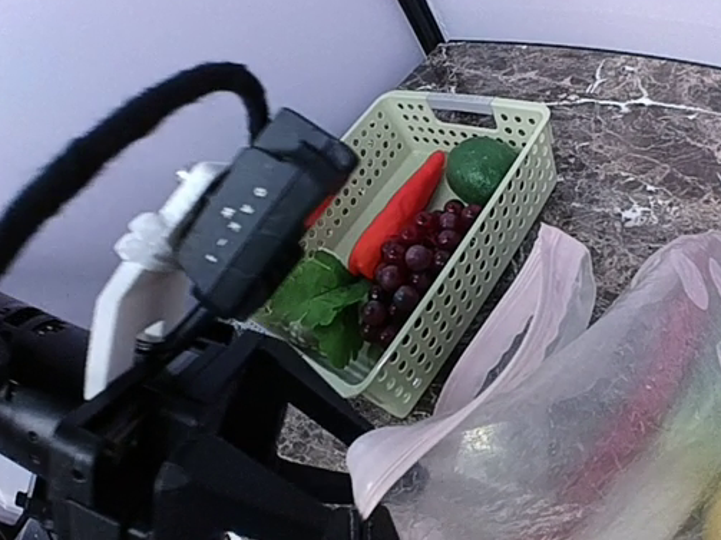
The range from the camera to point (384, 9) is 69 cm.
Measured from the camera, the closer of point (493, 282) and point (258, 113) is point (258, 113).
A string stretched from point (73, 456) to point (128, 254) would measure 5 cm.
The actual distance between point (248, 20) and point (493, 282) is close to 44 cm.
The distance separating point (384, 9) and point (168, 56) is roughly 35 cm.
